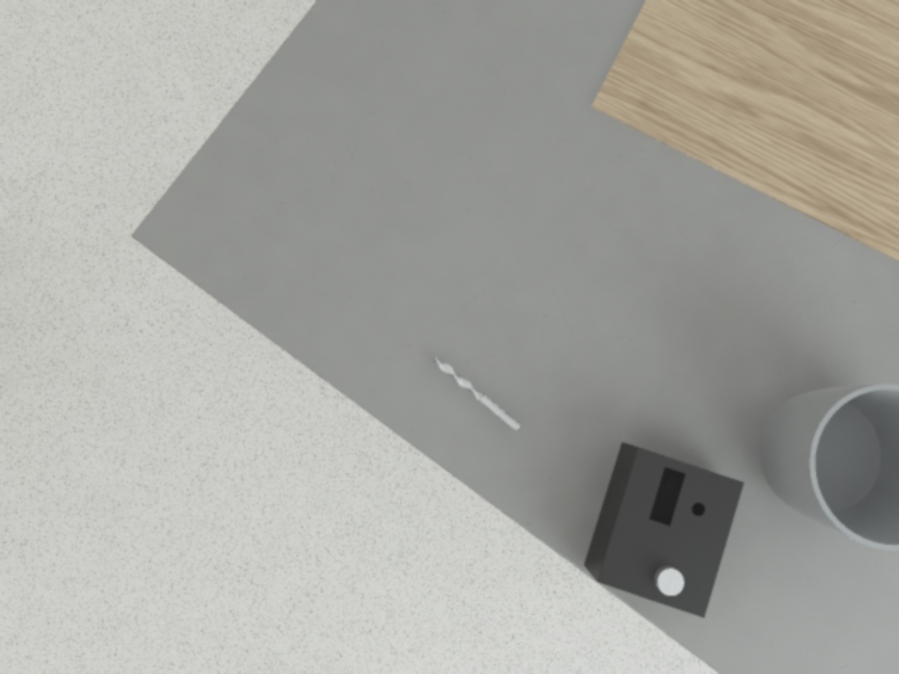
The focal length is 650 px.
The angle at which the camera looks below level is 86°.
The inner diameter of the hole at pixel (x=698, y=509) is 10 millimeters.
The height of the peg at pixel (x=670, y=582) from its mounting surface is 7 millimeters.
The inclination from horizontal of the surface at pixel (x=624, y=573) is 0°.
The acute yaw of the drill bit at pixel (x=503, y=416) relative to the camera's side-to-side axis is 40°.
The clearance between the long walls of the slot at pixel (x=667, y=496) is 16 millimeters.
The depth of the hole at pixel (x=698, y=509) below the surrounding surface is 12 millimeters.
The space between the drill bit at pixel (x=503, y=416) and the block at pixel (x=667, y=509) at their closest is 80 millimeters.
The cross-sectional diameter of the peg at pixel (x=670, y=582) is 18 millimeters.
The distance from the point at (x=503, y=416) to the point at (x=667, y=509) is 138 millimeters.
